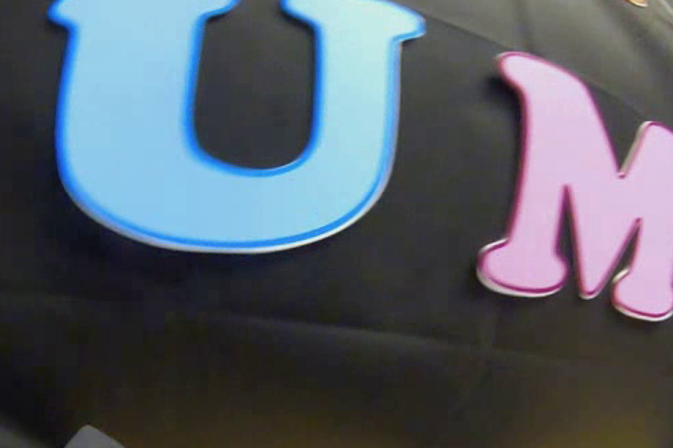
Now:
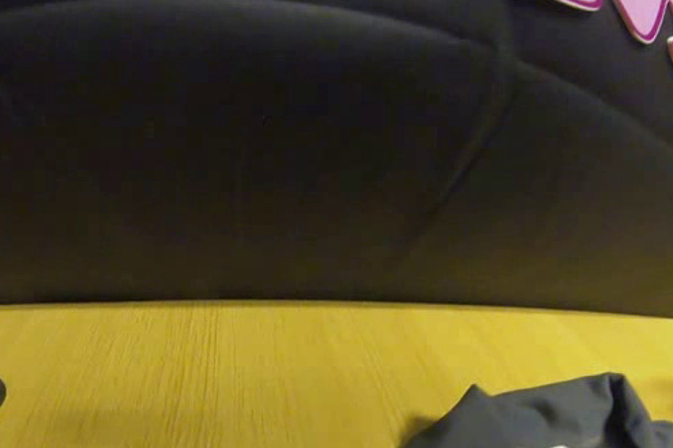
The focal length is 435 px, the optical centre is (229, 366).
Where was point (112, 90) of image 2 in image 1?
[277, 374]
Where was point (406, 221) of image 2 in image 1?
[416, 442]
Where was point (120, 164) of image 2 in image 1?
[269, 410]
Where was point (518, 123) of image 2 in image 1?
[486, 385]
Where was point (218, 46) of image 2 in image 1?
[337, 359]
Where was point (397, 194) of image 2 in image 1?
[412, 429]
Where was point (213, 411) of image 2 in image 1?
out of view
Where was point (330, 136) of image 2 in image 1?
[382, 403]
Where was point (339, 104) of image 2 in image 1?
[390, 388]
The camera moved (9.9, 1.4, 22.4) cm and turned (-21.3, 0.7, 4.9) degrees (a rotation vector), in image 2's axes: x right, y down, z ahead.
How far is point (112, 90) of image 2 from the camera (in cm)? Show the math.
In image 1: (277, 374)
Lens distortion: too large to triangulate
Depth ≈ 18.2 cm
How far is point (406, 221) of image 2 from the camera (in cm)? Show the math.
In image 1: (416, 442)
Lens distortion: too large to triangulate
Depth ≈ 26.5 cm
